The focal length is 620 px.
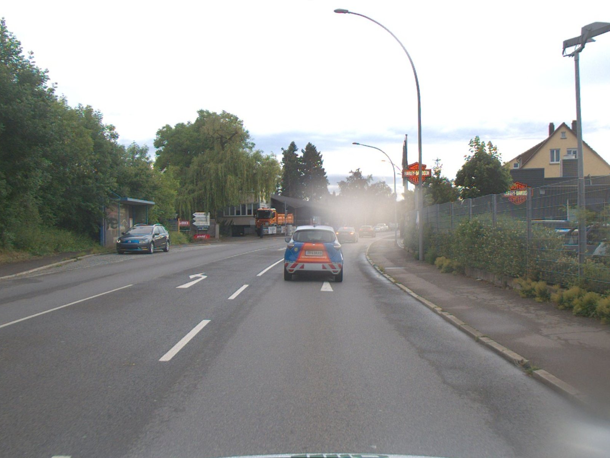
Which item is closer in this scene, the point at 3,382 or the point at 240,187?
the point at 3,382

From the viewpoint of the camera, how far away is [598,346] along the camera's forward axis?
749cm

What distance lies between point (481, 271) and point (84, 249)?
22786mm

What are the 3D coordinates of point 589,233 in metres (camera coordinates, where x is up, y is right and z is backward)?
(-0.08, 4.87, -10.49)

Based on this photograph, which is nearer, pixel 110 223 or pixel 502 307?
pixel 502 307

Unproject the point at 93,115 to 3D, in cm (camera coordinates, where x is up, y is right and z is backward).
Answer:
(679, -1324, -3853)

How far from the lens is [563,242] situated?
1281cm

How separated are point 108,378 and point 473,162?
76.5 feet

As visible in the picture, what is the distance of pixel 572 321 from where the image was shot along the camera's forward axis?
9194 millimetres

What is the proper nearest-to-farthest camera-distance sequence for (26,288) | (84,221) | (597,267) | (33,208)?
(597,267) → (26,288) → (33,208) → (84,221)

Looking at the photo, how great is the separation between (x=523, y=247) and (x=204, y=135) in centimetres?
6314

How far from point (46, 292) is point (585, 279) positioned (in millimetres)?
11197

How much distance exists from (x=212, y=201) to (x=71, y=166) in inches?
1442

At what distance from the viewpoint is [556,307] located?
10.7 m

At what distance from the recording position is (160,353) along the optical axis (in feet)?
24.1

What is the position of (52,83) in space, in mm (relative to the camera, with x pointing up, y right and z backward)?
(5802, -10615, -25871)

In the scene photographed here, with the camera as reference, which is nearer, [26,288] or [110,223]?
[26,288]

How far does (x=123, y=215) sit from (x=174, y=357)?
33581 mm

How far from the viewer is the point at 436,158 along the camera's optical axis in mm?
75014

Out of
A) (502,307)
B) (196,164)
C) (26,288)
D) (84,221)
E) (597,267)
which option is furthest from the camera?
(196,164)

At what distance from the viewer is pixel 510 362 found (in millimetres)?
7128

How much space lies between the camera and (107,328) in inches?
355

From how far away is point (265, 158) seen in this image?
71745 millimetres
